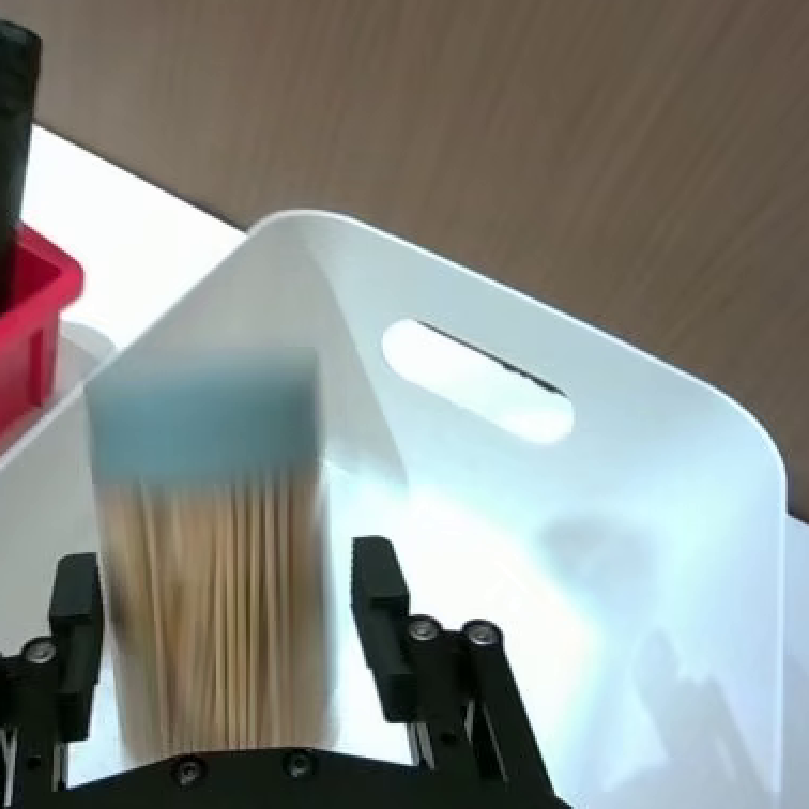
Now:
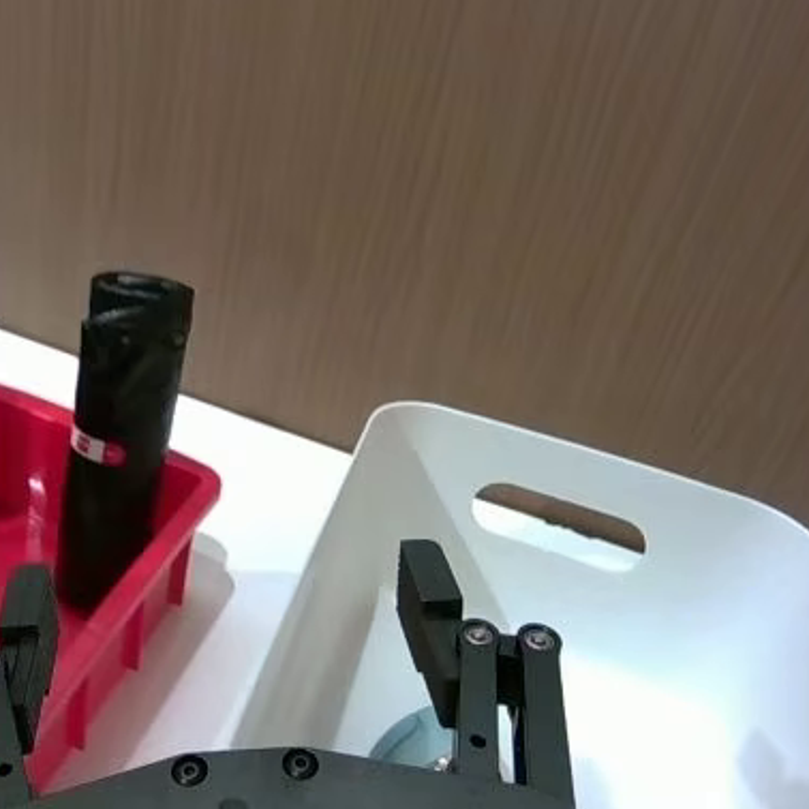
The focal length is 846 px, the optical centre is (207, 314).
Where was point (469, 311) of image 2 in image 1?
[450, 106]
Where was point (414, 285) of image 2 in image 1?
[388, 67]
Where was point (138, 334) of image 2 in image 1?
out of view
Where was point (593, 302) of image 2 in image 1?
[601, 111]
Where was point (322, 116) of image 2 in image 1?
out of view
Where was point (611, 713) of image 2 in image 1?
[493, 589]
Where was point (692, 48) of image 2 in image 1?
out of view
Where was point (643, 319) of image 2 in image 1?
[659, 140]
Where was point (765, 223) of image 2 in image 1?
out of view
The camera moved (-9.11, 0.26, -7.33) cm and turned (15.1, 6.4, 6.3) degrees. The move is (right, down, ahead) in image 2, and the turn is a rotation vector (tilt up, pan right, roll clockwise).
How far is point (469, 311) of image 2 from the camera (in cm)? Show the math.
Match in image 1: (450, 106)
Lens distortion: small
Without the rotation = (450, 106) rotated by (-15.1, -6.4, -6.3) degrees = (333, 316)
Parallax in x = 333 - 469 = -136 px
Pixels from centre = 333 - 207 = 126 px
Depth = (focal length * move right - pixels from centre * move ahead) / parallax = (846 * (-9.11) - 126 * (-7.33)) / (-136) = (-7707.06 - (-923.58)) / (-136) = -6783.48 / (-136) = 49.9 cm
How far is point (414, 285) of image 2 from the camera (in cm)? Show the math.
Match in image 1: (388, 67)
Lens distortion: small
Without the rotation = (388, 67) rotated by (-15.1, -6.4, -6.3) degrees = (271, 286)
Parallax in x = 271 - 414 = -143 px
Pixels from centre = 271 - 207 = 64 px
Depth = (focal length * move right - pixels from centre * move ahead) / parallax = (846 * (-9.11) - 64 * (-7.33)) / (-143) = (-7707.06 - (-469.12)) / (-143) = -7237.94 / (-143) = 50.6 cm
